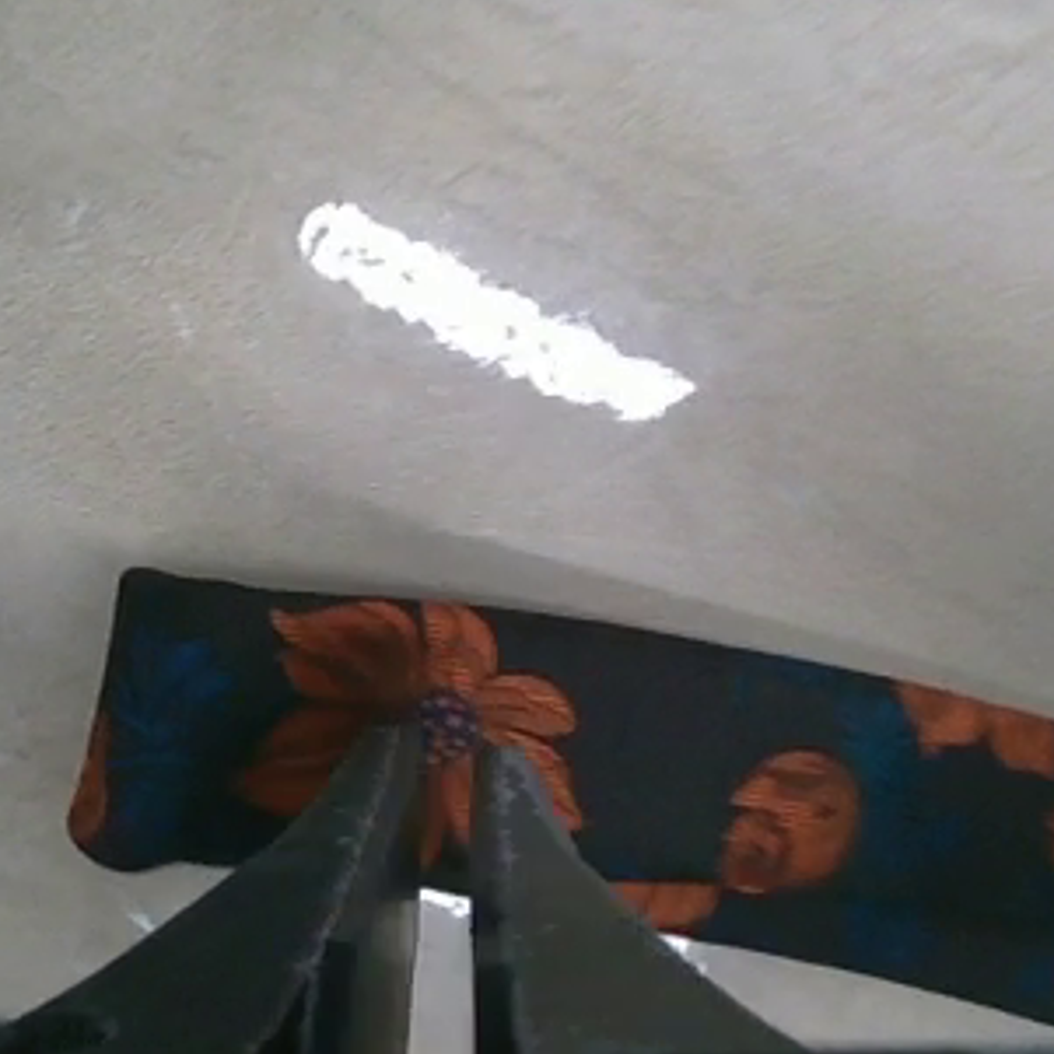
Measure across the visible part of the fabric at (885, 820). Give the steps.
Actual size ≈ 4.4 cm
Edges: (853, 966), (916, 686)
Apparent size = √((916 − 853)² + (966 − 686)²) = 287 px
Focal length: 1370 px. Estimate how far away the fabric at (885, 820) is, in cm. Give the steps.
Depth = focal length × actual size ÷ apparent size = 1370 × 4.4 ÷ 287 = 21.0 cm
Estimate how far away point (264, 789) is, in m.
0.172
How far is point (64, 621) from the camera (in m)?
0.172
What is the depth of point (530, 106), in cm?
17.9
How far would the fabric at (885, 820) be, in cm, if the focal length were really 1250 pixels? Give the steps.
Depth = focal length × actual size ÷ apparent size = 1250 × 4.4 ÷ 287 = 19.2 cm
